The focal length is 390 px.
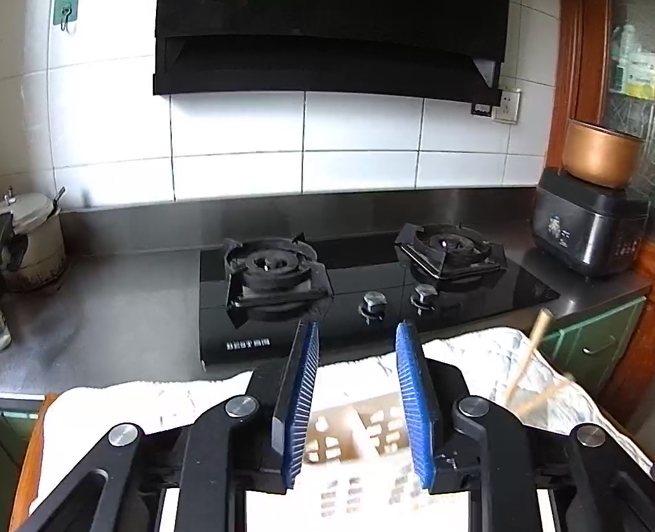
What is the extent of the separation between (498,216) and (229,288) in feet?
2.961

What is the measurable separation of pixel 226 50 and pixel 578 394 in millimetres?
933

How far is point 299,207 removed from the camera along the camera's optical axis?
100.8 cm

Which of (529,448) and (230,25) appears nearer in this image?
(529,448)

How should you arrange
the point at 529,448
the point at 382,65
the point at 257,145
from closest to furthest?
the point at 529,448 < the point at 382,65 < the point at 257,145

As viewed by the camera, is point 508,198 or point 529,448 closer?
point 529,448

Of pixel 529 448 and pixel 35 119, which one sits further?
pixel 35 119

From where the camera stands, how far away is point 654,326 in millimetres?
841

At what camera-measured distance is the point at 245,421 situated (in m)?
0.077

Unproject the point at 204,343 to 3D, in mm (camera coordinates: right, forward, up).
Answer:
(-208, 630, -131)

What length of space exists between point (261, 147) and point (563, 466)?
961 millimetres

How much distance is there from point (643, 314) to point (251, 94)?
124.9cm

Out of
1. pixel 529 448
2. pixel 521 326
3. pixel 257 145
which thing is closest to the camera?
pixel 529 448

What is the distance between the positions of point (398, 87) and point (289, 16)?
322mm

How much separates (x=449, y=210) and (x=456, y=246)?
0.264 meters

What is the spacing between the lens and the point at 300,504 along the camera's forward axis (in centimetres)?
28.5

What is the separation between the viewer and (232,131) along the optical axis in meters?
0.898

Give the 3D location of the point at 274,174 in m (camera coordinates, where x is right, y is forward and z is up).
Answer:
(-0.137, 0.978, 0.231)

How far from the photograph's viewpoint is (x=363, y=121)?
0.974m

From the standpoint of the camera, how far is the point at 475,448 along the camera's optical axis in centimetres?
6.9

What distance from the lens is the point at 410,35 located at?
0.809 metres

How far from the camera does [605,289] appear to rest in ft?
2.656

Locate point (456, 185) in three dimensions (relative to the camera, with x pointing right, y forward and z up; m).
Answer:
(0.394, 1.137, 0.244)
